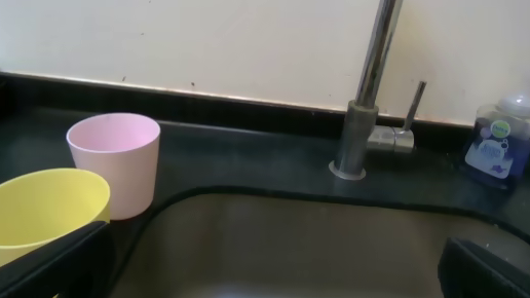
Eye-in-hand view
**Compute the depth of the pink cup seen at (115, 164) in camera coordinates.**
The pink cup seen at (115, 164) sits 26.6 centimetres from the camera.

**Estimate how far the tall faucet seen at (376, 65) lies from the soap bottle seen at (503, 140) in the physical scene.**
The segment joining the soap bottle and the tall faucet has a length of 18.5 centimetres.

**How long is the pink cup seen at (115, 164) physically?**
A ruler laid along the pink cup seen at (115, 164) would read about 9.8 centimetres.

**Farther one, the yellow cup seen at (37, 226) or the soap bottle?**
Between the yellow cup seen at (37, 226) and the soap bottle, the more distant from the lens is the soap bottle.

